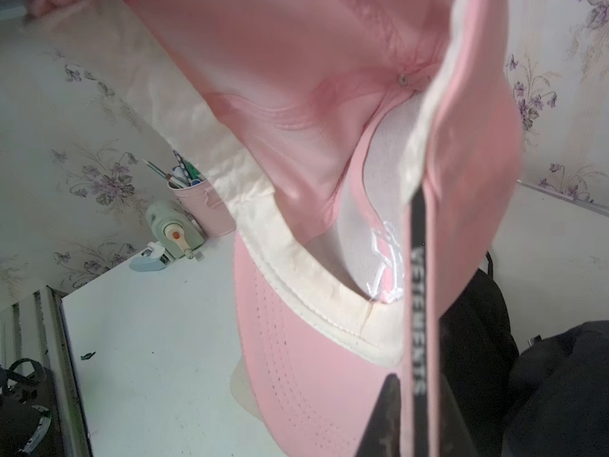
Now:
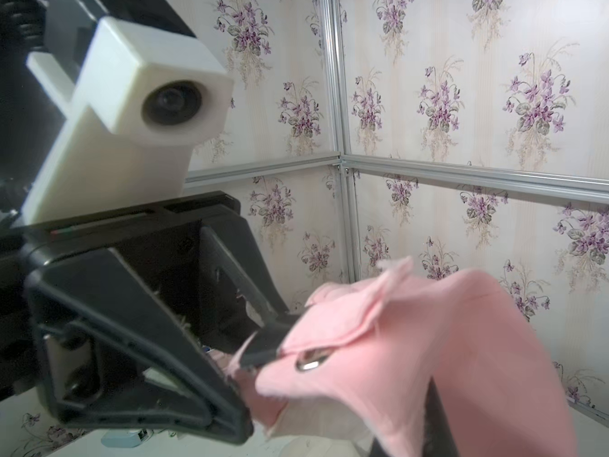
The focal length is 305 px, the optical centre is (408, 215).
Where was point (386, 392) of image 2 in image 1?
moved
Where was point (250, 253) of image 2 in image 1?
moved
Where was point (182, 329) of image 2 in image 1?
moved
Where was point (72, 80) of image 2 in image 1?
out of view
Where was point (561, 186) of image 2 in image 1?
out of view
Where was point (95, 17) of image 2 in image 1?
moved
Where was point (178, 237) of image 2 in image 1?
moved
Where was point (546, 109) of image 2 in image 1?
out of view
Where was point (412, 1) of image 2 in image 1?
out of view
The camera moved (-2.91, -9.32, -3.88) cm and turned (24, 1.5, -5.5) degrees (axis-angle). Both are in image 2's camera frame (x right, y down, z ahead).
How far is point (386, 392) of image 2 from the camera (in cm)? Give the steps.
Same point in image 1: it moved, so can't triangulate
Depth by eye ≈ 6.9 cm
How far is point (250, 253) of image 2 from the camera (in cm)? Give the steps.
Same point in image 1: it moved, so can't triangulate
Depth by eye ≈ 15.0 cm
